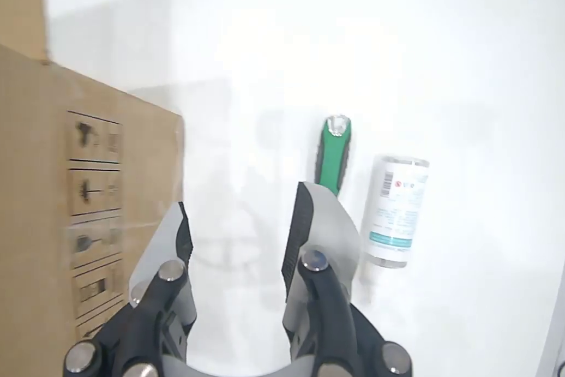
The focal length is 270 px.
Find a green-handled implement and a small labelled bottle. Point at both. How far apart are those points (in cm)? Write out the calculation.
Green-handled implement: pixel (334, 161), depth ~ 23.8 cm
Small labelled bottle: pixel (397, 211), depth ~ 22.0 cm
Gap in the image plane ~ 6.5 cm
Depth gap = 23.8 - 22.0 = 1.8 cm
Straight-line distance = sqrt(gap in the image plane**2 + depth gap**2) = sqrt(6.5**2 + 1.8**2) = 6.7 cm
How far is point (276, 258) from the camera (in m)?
0.294
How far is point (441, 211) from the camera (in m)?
0.238
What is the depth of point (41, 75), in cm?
14.6
